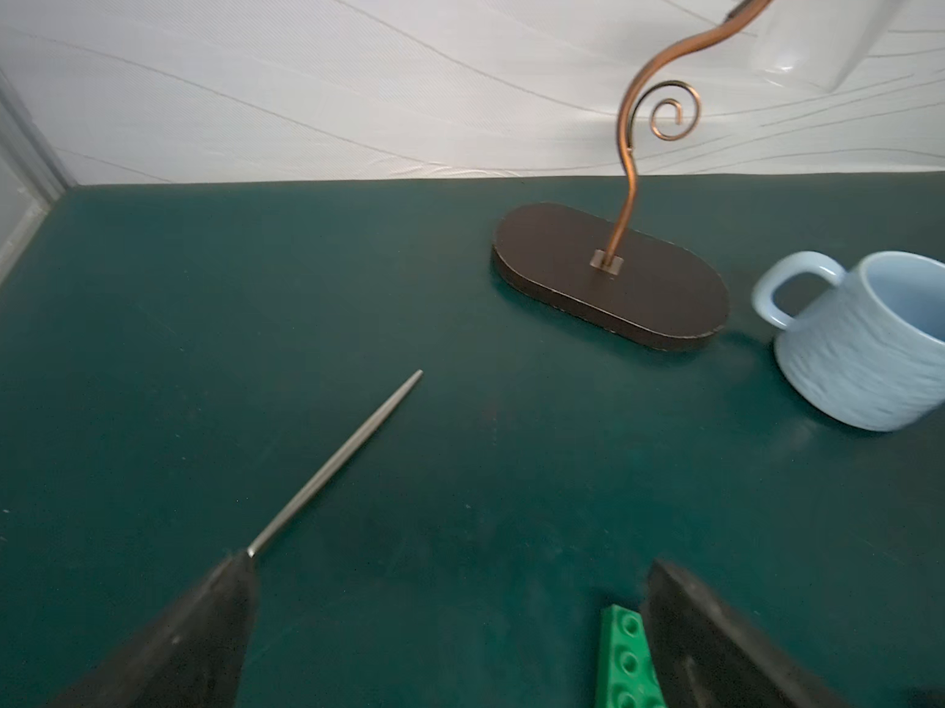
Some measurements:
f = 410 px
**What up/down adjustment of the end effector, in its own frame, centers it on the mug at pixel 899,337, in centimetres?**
2.1 centimetres down

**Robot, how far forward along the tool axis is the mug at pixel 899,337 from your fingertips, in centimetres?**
about 17.8 centimetres

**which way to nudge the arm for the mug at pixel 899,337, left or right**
right

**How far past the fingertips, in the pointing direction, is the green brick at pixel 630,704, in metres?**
about 0.047 metres

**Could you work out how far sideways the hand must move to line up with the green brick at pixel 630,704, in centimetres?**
8.9 centimetres right

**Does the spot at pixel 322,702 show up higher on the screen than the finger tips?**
no

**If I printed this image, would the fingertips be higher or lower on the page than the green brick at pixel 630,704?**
higher

